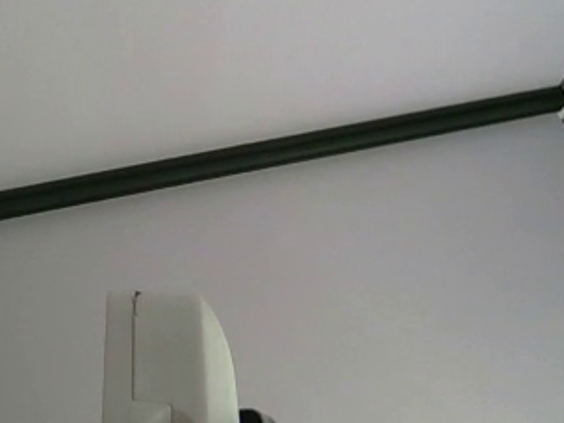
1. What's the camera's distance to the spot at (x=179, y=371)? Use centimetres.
The spot at (x=179, y=371) sits 8.7 centimetres from the camera.
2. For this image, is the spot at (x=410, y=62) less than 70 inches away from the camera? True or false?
true
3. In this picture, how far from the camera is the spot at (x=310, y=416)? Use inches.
The distance from the camera to the spot at (x=310, y=416) is 33.9 inches.
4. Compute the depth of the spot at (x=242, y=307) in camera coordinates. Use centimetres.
In this image, the depth of the spot at (x=242, y=307) is roughly 90.8 centimetres.
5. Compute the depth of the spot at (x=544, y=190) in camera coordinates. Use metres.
Relative to the camera, the spot at (x=544, y=190) sits at a depth of 1.069 metres.
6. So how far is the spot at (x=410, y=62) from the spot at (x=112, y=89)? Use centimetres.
Straight-line distance, the spot at (x=410, y=62) to the spot at (x=112, y=89): 38.2 centimetres.
